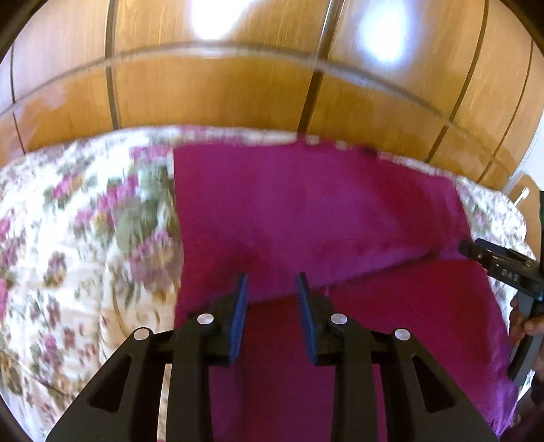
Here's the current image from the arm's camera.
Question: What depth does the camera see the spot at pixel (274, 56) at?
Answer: about 0.285 metres

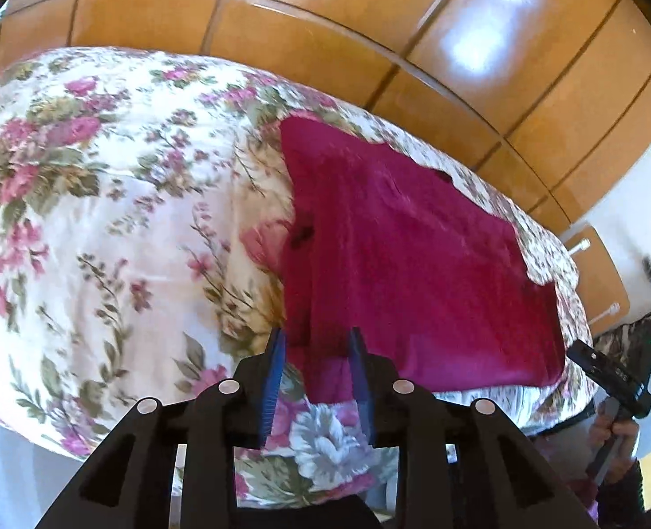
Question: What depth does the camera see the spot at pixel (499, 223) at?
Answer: about 0.398 metres

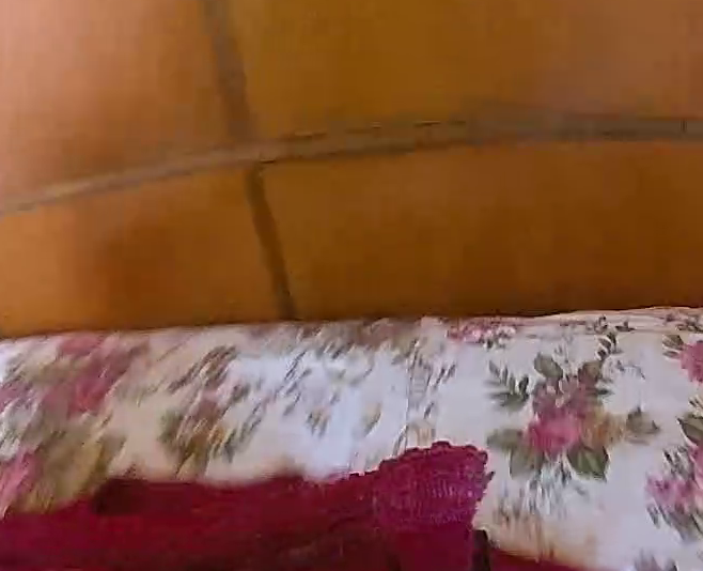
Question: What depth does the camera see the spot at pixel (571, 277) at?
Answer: about 0.530 metres

